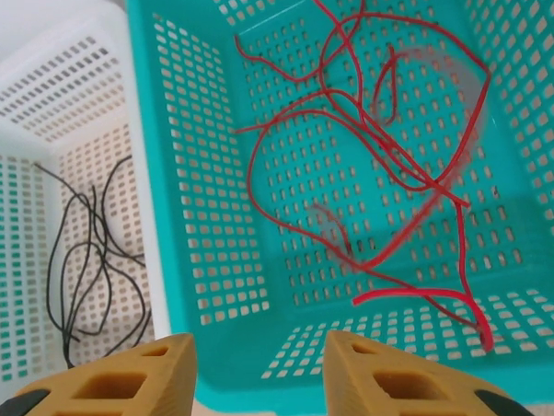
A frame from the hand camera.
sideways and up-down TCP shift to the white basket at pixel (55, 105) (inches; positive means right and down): [-8.9, -0.2]
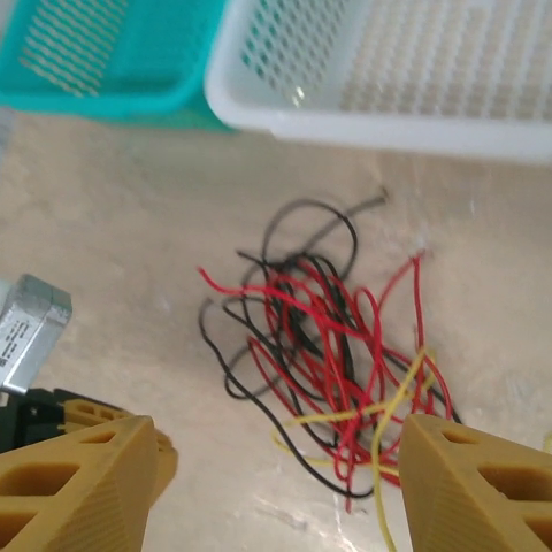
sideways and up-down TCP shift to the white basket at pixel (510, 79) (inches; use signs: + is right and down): [6.0, -2.1]
